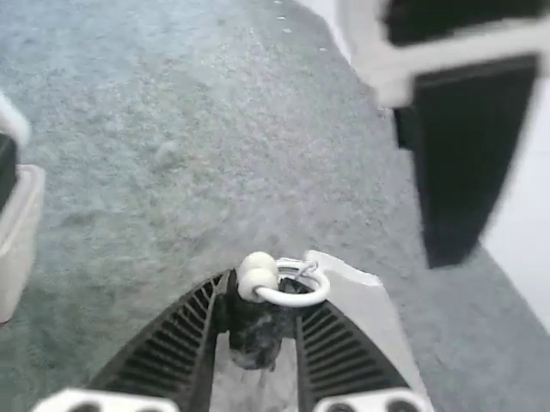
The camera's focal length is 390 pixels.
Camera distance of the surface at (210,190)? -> It's 34.5 cm away.
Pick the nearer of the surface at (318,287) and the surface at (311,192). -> The surface at (318,287) is closer.
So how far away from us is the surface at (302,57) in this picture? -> 56.3 cm from the camera.
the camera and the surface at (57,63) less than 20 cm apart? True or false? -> False.
